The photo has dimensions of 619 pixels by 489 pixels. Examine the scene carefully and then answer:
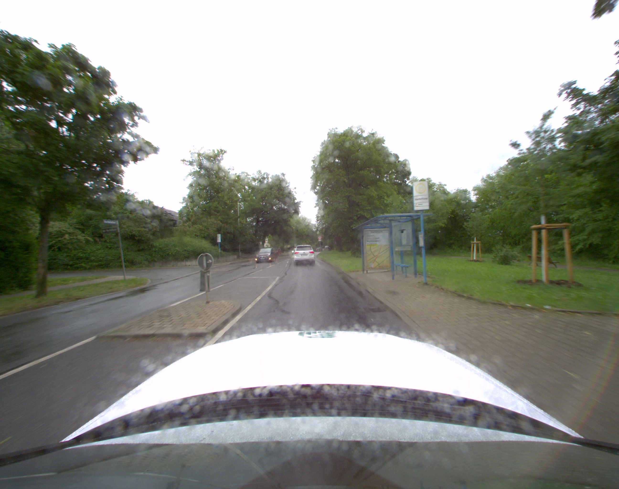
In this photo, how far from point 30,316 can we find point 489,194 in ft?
135

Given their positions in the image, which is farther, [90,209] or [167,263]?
[167,263]

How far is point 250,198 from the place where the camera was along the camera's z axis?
4258 centimetres

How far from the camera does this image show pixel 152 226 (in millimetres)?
21202

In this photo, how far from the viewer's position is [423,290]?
6577 millimetres

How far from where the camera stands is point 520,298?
4.84 m

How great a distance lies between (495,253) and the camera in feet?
60.1

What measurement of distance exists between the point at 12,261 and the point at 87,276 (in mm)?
4871

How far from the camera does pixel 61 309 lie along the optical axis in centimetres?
621

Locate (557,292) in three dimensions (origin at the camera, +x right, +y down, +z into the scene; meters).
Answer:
(5.31, 1.07, 5.05)

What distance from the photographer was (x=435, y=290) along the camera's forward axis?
6444 millimetres

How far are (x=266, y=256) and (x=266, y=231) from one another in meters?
27.2

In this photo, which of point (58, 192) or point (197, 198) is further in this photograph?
point (197, 198)

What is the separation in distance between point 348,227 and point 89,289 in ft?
63.9

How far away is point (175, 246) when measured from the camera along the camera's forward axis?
71.0ft

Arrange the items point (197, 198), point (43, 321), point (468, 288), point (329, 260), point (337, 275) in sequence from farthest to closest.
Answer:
point (197, 198), point (329, 260), point (337, 275), point (43, 321), point (468, 288)

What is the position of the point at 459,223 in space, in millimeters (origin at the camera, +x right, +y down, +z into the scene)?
(28312, -3849, 45059)

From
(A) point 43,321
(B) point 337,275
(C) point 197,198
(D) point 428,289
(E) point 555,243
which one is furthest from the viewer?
(C) point 197,198

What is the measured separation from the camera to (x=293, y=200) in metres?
43.2

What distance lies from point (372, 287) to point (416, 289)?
53.3 inches

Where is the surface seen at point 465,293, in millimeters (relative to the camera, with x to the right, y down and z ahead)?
(3705, 1225, 5670)

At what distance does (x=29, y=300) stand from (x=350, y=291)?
31.2ft

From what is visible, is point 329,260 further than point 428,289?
Yes
